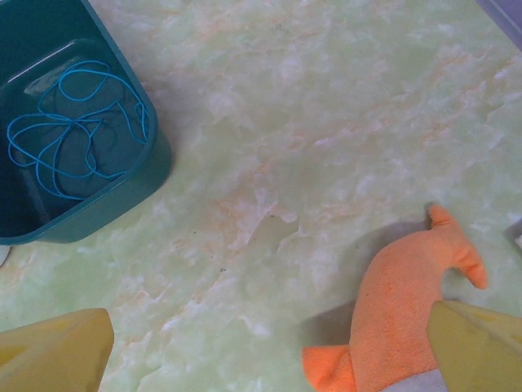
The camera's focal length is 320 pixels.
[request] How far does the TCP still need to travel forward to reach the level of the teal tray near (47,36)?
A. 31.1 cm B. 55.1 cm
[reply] A. 31.1 cm
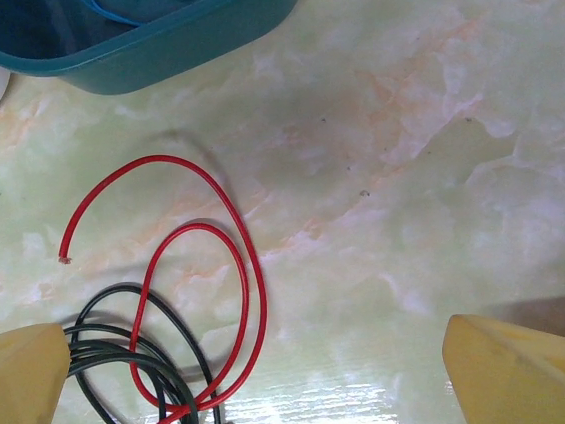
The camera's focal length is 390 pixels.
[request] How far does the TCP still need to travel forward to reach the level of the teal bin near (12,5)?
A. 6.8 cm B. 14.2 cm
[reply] B. 14.2 cm
